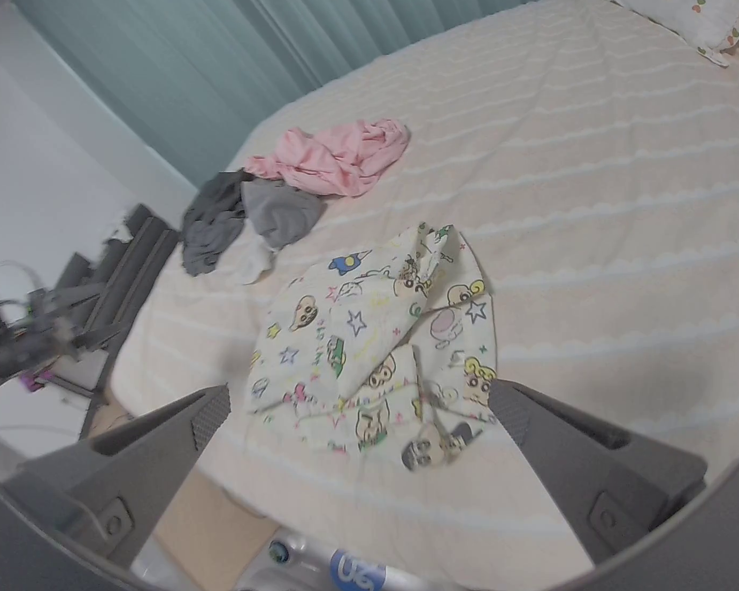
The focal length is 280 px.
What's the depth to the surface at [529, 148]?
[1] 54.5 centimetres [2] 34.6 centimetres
2
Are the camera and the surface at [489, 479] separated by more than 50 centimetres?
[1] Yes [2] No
2
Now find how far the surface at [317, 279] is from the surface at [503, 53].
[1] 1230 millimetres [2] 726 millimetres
2
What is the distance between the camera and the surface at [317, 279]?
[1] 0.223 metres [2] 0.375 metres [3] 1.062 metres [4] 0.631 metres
2
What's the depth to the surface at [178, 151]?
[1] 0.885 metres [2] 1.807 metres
2
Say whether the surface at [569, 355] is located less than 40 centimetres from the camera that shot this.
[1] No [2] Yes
2
